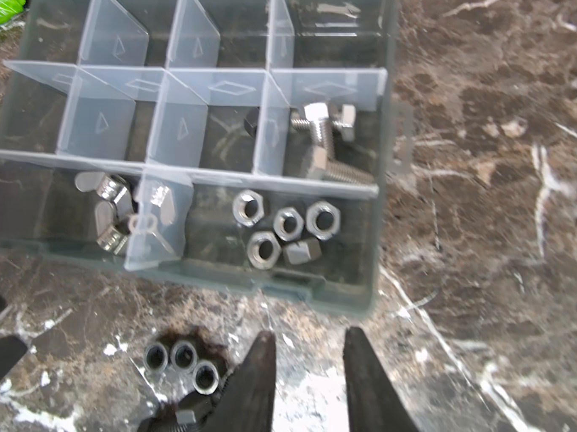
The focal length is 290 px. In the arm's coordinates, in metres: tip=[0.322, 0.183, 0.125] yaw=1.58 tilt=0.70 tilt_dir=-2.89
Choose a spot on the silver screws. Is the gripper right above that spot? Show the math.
Silver screws: at (323, 137)
Where the gripper would land: (332, 304)
Error right in the picture ≈ -0.006 m
Error up in the picture ≈ 0.097 m
Picture right, in the arm's axes = (cos(yaw), sin(yaw)) = (cos(1.58), sin(1.58)) = (-0.009, 1.000)
Picture up, in the arm's axes = (-sin(yaw), cos(yaw)) = (-1.000, -0.009)
Move = error right × picture right + error up × picture up = -0.006 × (-0.009, 1.000) + 0.097 × (-1.000, -0.009) = (-0.097, -0.007) m
Target = tip + move = (0.322, 0.183) + (-0.097, -0.007) = (0.225, 0.176) m
Distance to move = √((-0.097)² + (-0.007)²) = 0.097 m
Lined up (within 0.02 m)? 0.097 ≥ 0.02, so no
